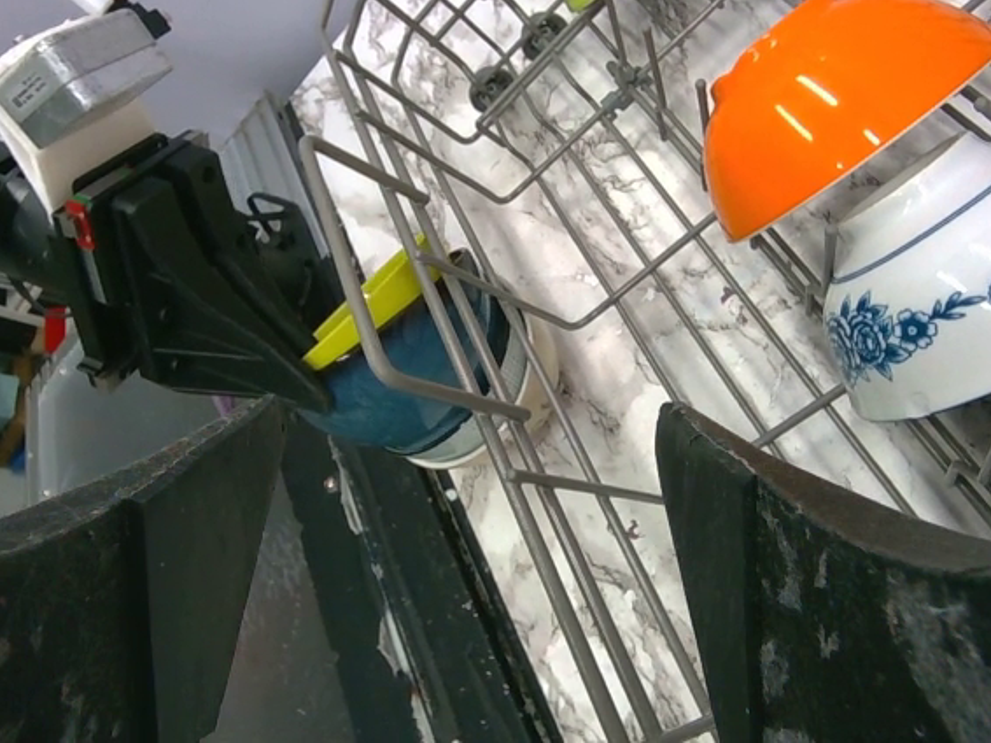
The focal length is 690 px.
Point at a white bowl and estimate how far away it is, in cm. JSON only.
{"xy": [935, 300], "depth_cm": 19.5}
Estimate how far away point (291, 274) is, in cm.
58.6
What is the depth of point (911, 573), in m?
0.058
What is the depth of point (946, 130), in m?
0.323
